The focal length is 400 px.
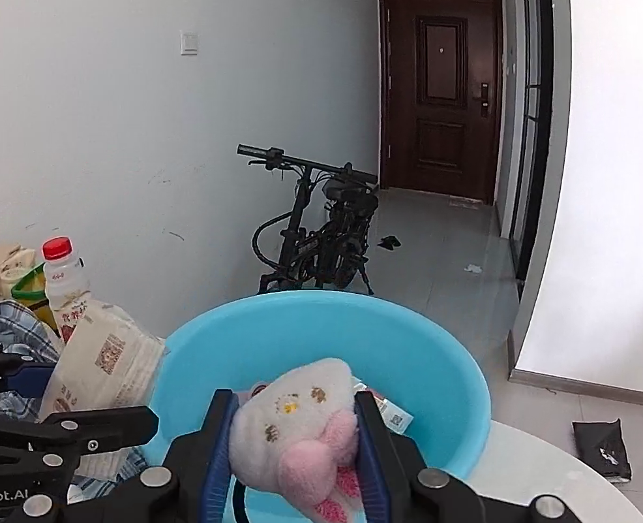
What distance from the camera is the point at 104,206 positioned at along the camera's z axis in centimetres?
99.9

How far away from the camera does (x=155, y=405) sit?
0.947ft

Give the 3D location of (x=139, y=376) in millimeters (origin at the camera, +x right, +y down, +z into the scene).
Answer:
(-77, 48, 154)

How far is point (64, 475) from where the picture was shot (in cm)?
9.3

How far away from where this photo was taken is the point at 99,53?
86.1 cm

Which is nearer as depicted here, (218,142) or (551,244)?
(551,244)

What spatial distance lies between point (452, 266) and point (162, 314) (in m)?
1.864

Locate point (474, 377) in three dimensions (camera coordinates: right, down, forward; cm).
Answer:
(13.7, 9.9, 32.7)

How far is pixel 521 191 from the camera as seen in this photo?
2.748 m

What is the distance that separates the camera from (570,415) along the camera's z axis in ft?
4.218

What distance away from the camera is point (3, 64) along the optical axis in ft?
1.967

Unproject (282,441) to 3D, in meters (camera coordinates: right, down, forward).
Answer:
(-0.009, 0.044, 0.092)

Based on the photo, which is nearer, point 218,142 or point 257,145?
point 218,142

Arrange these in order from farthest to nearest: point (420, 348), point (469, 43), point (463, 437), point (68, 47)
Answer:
point (469, 43) > point (68, 47) > point (420, 348) > point (463, 437)

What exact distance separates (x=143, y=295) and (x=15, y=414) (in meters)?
0.919

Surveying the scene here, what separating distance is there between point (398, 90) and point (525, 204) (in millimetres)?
1906

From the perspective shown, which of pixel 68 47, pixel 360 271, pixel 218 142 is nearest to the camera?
pixel 68 47

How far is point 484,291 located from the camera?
7.313 feet

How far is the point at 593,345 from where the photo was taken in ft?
4.340

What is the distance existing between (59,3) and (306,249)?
122.7cm

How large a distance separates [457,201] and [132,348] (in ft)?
13.441

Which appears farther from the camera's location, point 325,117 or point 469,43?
point 469,43

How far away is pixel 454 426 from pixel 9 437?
314 millimetres
